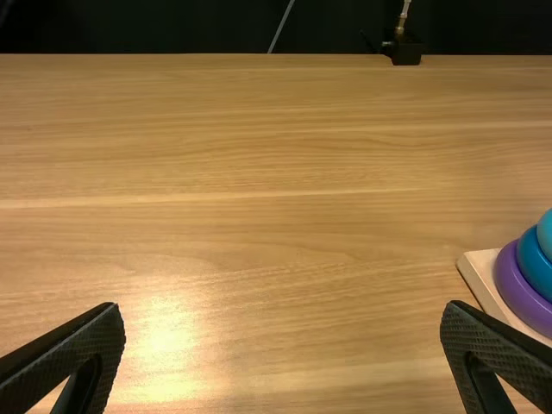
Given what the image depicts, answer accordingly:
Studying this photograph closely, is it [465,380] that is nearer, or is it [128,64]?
[465,380]

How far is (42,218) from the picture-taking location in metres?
0.28

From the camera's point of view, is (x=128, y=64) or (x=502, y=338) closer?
(x=502, y=338)

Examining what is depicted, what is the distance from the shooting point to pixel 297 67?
1.741 ft

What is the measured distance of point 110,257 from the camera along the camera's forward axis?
0.25 metres

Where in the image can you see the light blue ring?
(545, 235)

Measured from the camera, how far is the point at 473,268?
24.2 cm

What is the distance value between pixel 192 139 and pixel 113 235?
0.484ft

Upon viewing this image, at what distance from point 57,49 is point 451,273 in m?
0.66

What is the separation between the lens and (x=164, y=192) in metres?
0.31

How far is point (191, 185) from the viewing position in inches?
12.51

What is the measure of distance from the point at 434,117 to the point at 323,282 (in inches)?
11.80

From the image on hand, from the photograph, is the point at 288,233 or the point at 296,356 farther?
the point at 288,233

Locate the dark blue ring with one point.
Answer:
(535, 268)

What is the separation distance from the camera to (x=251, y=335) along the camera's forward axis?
0.707 ft

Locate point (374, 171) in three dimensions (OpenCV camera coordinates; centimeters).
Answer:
(9.8, -3.5, 34.4)

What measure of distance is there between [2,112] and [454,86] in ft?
2.00

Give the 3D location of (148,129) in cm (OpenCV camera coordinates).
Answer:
(-14.9, -8.7, 38.5)

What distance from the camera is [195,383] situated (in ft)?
0.63

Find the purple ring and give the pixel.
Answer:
(519, 289)
